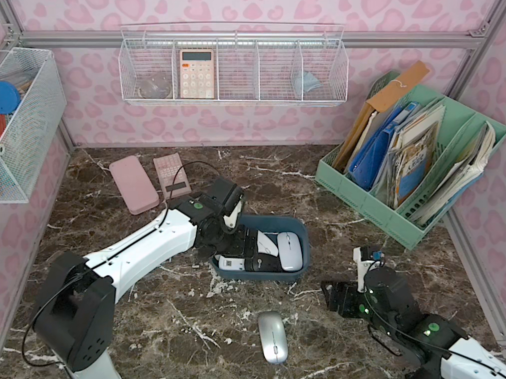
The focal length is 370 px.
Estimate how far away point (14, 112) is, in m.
0.757
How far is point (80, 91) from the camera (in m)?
1.114
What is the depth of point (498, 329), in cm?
87.3
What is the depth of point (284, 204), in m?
1.080
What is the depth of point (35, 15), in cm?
93.1
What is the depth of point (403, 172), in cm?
94.7
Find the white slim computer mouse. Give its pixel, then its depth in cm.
(290, 255), 95.2 cm
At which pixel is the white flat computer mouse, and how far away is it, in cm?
(264, 245), 95.7 cm
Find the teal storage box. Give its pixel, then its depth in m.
(269, 224), 1.004 m
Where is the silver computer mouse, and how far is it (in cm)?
(271, 329), 86.6 cm
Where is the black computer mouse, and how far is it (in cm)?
(263, 263), 90.4 cm
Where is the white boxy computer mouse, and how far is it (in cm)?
(225, 263), 90.6 cm
